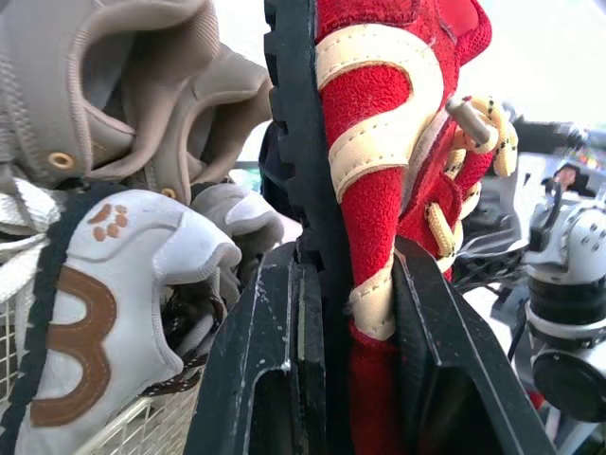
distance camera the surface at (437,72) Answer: 87 millimeters
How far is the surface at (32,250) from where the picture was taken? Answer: 147 millimeters
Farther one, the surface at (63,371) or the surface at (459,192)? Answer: the surface at (63,371)
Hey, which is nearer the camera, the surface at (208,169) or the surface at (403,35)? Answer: the surface at (403,35)
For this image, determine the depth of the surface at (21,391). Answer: 149 millimeters
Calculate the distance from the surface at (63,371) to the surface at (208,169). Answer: 148 millimeters
